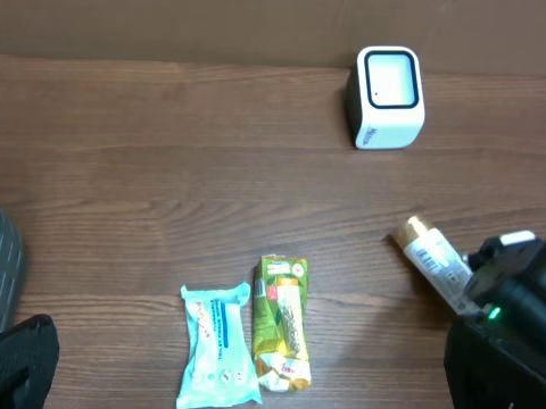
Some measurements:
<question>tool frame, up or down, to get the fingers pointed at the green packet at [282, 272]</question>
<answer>down</answer>
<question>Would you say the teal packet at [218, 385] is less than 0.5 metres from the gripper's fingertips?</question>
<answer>yes</answer>
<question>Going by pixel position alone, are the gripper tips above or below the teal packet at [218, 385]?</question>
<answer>above</answer>
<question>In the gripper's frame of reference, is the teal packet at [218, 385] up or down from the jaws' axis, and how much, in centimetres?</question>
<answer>25.0 centimetres down</answer>
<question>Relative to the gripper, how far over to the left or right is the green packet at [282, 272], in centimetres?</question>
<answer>4.0 centimetres to the right</answer>
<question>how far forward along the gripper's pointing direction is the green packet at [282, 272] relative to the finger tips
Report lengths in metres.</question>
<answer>approximately 0.256 metres</answer>
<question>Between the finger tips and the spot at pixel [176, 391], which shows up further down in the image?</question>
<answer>the spot at pixel [176, 391]</answer>
